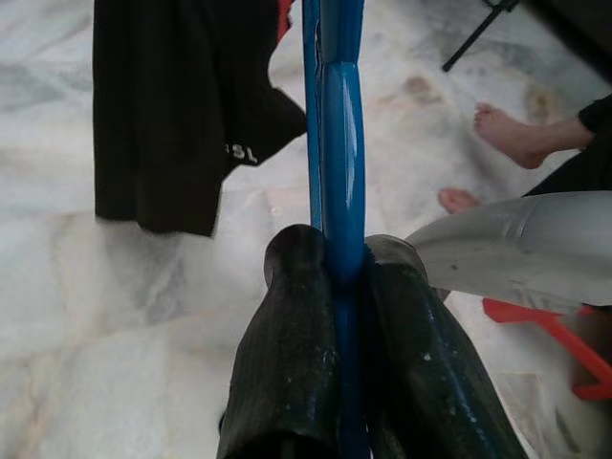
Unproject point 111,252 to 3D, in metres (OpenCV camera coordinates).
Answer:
(-0.380, 0.045, 0.743)

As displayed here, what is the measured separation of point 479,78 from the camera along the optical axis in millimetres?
1201

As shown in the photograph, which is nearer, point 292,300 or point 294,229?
point 292,300

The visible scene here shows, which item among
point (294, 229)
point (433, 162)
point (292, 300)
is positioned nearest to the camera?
point (292, 300)

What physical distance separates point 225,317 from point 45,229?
375mm

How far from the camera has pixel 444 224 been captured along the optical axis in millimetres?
411

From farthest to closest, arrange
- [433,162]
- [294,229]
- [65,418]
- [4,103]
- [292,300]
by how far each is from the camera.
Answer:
[433,162] > [4,103] > [65,418] > [294,229] > [292,300]

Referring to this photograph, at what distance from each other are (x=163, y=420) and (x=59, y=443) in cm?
15.8

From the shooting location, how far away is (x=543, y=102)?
1252 millimetres

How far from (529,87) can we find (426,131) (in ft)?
1.52

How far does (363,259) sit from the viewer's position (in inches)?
3.12

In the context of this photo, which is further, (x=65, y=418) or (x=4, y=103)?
(x=4, y=103)

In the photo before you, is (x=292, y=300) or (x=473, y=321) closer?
(x=292, y=300)

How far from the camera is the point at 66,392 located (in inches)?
25.68

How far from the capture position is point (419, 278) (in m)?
0.07

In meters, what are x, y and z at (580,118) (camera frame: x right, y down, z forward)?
(0.554, -0.227, 0.786)

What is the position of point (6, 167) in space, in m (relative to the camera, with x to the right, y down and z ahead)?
(-0.586, -0.119, 0.747)

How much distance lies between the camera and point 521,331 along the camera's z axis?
0.90 metres

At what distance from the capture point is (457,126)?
3.668 feet

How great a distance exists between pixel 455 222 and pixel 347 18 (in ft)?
1.15

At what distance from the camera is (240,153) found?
0.41 metres

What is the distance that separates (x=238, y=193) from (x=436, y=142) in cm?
58.4
